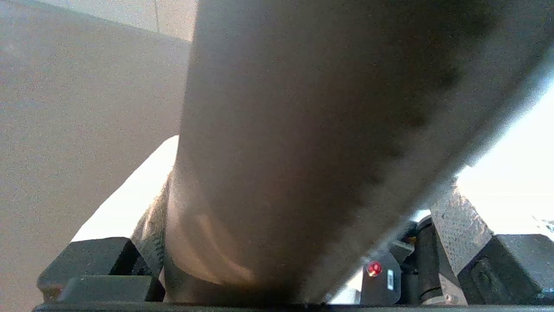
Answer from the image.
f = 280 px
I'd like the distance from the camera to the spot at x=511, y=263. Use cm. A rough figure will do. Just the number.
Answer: 7
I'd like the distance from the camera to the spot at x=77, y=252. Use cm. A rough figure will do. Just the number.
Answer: 7
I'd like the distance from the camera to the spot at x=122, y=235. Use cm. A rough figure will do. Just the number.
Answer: 7
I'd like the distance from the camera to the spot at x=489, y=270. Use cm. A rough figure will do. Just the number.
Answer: 7
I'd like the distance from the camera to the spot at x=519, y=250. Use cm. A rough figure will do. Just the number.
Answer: 7
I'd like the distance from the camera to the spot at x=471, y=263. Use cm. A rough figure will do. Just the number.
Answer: 8
